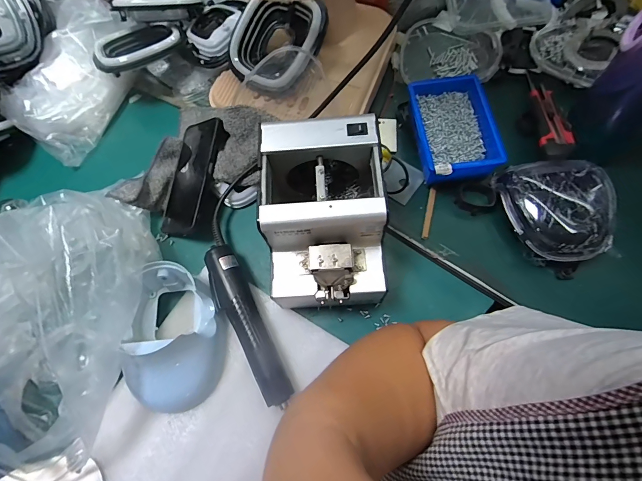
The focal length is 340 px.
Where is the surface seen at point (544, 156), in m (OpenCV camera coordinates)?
(0.278, -0.105, 0.430)

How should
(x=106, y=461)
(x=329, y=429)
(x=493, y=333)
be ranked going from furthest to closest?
(x=106, y=461) → (x=493, y=333) → (x=329, y=429)

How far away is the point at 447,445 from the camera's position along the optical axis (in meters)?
0.242

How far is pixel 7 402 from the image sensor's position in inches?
15.65

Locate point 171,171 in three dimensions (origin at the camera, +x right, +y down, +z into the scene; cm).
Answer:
(-21.8, -10.0, 50.2)

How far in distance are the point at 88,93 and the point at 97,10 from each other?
0.151 metres

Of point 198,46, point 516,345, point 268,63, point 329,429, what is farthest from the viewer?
point 198,46

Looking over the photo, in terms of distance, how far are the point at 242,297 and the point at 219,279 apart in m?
0.036

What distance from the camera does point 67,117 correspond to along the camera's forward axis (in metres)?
0.528

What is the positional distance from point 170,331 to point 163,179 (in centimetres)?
21.6

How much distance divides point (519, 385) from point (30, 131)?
701mm

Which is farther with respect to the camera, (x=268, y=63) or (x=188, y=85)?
(x=188, y=85)

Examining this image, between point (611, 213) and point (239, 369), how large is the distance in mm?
484

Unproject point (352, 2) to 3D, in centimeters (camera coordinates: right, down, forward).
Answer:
(4.7, -35.9, 51.9)

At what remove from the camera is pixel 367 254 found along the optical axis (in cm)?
37.4

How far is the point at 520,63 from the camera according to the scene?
0.537m

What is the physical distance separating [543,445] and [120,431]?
418 mm

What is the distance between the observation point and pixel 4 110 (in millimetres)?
524

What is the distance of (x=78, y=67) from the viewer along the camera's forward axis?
0.548 m

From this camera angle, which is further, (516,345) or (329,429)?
(516,345)

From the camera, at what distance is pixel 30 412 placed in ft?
1.340

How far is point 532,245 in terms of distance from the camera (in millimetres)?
420

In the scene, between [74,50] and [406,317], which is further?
[74,50]
